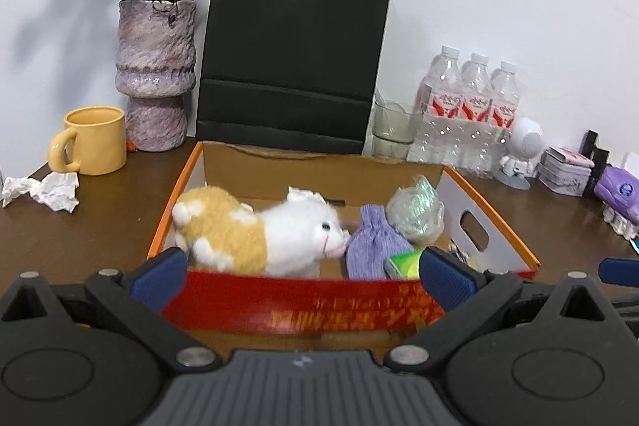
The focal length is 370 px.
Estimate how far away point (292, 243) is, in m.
0.258
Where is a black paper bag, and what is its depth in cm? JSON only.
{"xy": [293, 34], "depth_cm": 49.1}
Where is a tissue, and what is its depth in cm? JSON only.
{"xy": [54, 191], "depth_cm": 37.4}
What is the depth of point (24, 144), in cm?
66.1
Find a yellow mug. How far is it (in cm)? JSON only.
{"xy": [92, 138], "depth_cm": 43.4}
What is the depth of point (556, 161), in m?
0.632
